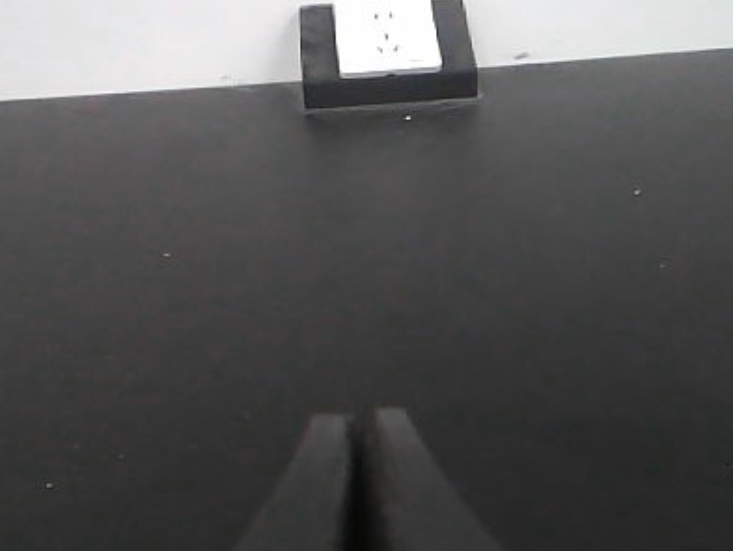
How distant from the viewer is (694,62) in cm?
81.8

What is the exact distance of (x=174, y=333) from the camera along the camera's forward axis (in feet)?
1.486

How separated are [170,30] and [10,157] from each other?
200 mm

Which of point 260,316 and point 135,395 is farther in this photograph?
point 260,316

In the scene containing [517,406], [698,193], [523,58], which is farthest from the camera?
[523,58]

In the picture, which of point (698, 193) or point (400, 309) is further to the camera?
point (698, 193)

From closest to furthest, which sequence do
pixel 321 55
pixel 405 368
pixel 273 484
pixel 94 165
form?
pixel 273 484, pixel 405 368, pixel 94 165, pixel 321 55

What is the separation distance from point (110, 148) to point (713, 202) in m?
0.432

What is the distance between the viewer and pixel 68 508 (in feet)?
1.134

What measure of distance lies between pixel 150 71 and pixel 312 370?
1.628ft

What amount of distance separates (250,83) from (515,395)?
0.524m

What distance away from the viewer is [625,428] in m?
0.371

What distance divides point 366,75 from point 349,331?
0.356 m

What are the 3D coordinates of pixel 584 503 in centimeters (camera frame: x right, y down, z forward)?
(7.8, 8.2, 33.5)

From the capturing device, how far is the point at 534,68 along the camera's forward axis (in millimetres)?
828

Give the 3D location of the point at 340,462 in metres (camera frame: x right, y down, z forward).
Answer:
(-0.003, 0.021, 0.102)

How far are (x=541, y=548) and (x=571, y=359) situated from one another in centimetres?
11.7

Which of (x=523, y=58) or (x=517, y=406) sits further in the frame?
(x=523, y=58)

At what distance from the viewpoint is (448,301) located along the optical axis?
0.466 metres

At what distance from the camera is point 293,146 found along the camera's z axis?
68.3cm

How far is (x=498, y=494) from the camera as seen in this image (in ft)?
1.121

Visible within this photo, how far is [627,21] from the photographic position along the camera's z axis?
0.834 metres

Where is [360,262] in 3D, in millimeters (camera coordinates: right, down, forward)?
(-3, -7, 509)
